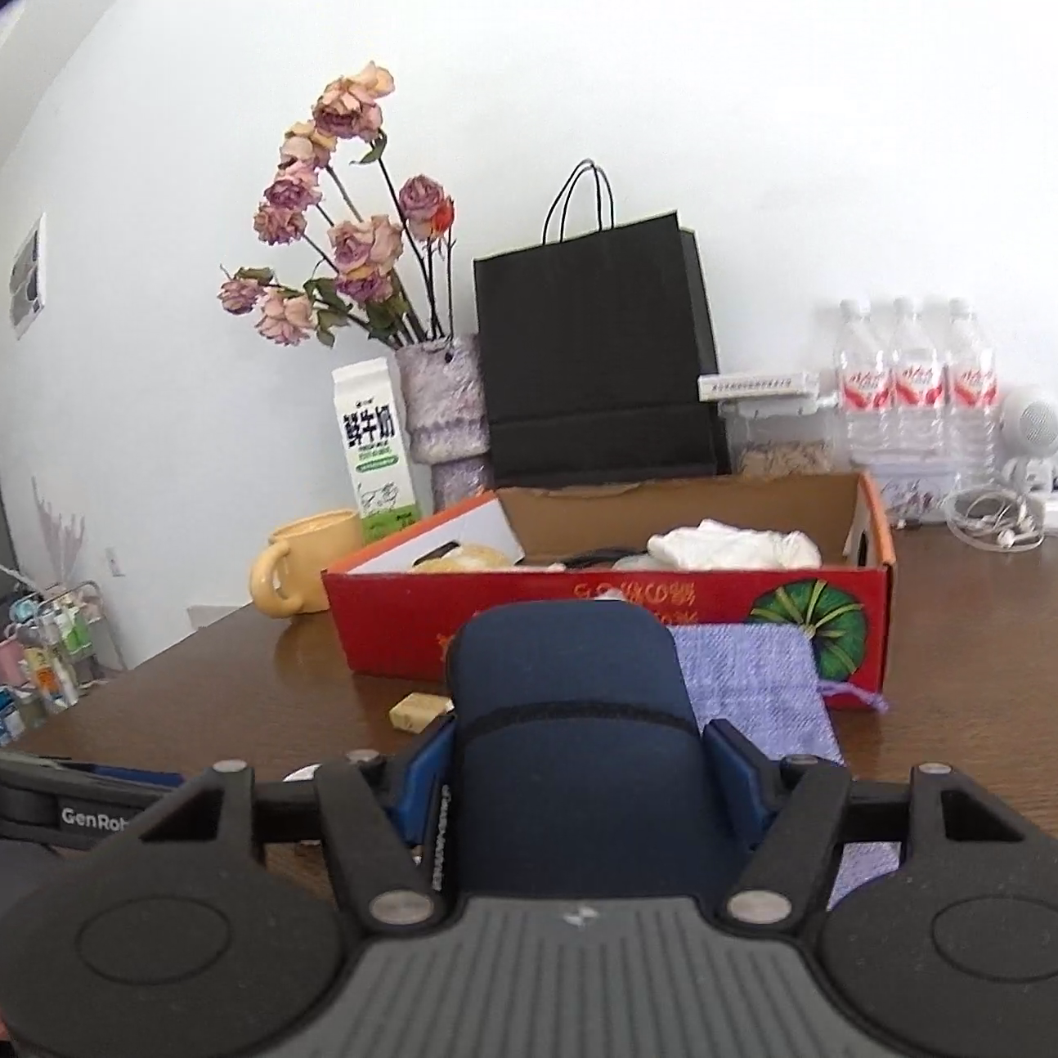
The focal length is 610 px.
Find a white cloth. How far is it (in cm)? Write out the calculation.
Position in the image: (711, 546)
Endpoints: (648, 545), (814, 543)
Size in the image = sqrt((814 - 648)^2 + (545 - 543)^2) = 166 px
Physical size ≈ 9.8 cm
Distance from the camera = focal length * physical size / size in the image = 610 * 9.8 / 166 = 36.0 cm
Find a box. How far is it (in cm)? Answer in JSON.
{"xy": [398, 620], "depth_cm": 34.3}
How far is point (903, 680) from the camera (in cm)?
27.7
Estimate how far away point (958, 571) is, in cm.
39.8
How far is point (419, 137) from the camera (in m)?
0.672
